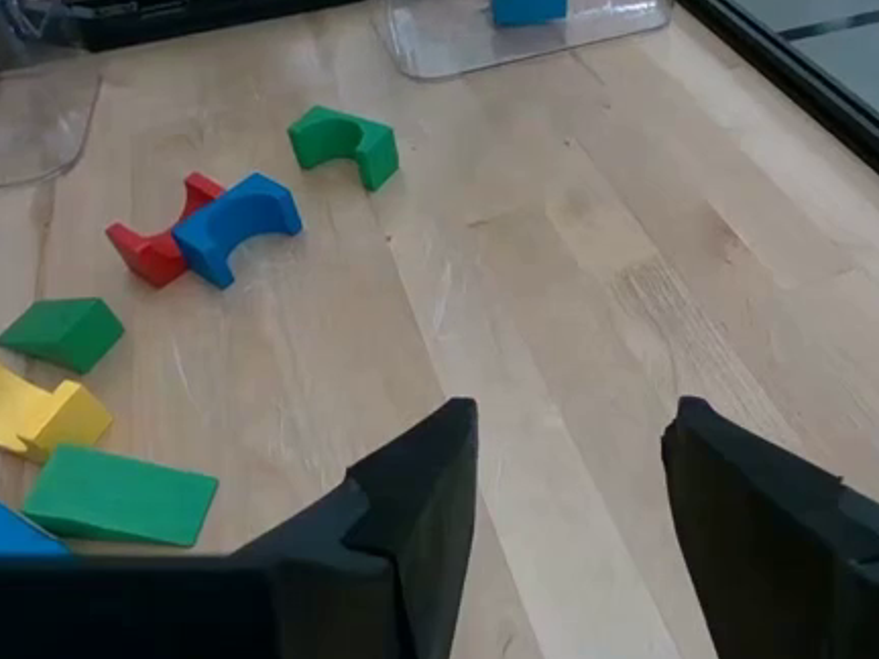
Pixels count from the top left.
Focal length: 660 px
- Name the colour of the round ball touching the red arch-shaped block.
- No ball; it's a blue arch-shaped block.
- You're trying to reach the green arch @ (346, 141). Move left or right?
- left
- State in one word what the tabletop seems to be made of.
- Wood
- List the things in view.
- Coloured blocks, clear plastic containers, wooden tabletop, black gripper fingers
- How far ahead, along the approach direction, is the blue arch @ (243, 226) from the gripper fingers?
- about 26.6 cm
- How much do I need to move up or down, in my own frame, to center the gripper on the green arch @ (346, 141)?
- up 0.7 cm
